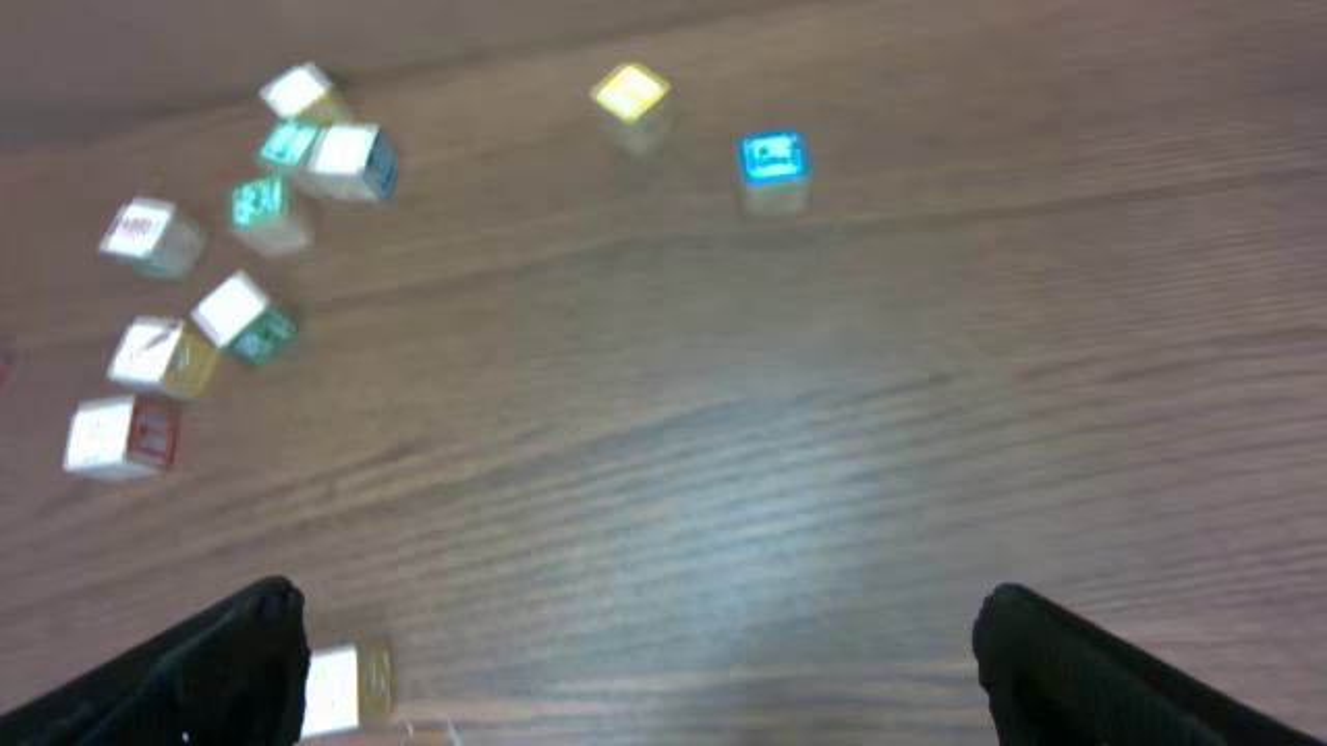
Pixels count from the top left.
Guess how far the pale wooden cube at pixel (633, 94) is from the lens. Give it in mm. Maybe 365 mm.
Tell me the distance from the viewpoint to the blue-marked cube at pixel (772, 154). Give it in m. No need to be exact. It's roughly 0.34 m from the lens.
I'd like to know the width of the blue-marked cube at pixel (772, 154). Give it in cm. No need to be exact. 3 cm
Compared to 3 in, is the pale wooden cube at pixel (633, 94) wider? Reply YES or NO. NO
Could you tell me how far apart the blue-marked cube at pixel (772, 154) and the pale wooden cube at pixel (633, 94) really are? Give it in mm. approx 86 mm
